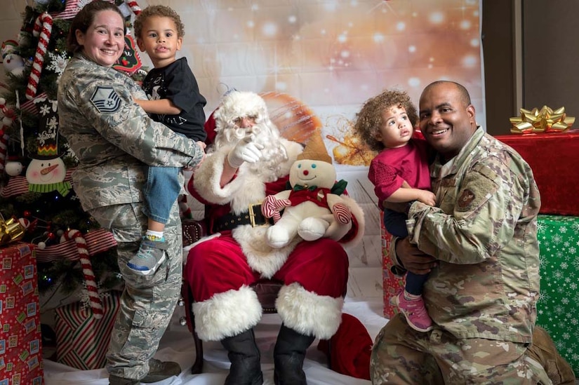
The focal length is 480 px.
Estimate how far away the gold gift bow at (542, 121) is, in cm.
233.6
